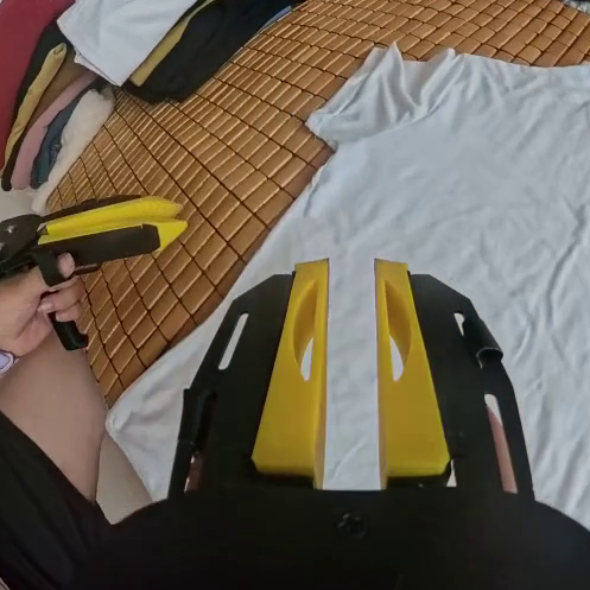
Q: Estimate how far the spot at column 474, row 29 lies from the spot at column 146, row 372 in the physical scene. (in centimeters)
A: 58.4
Q: Given the spot at column 442, row 262 and the spot at column 248, row 441, return the one closer to the camera.
A: spot at column 248, row 441
Q: Tell me how far it is between the spot at column 148, row 430 and the spot at column 248, row 441. (in centimeters)
A: 31.2
Q: I'd like to know the distance between the spot at column 397, row 393 and the spot at column 265, row 99. (in centimeters)
A: 44.3
Q: distance from camera to the spot at column 474, row 29, in centimeters?
A: 31.0
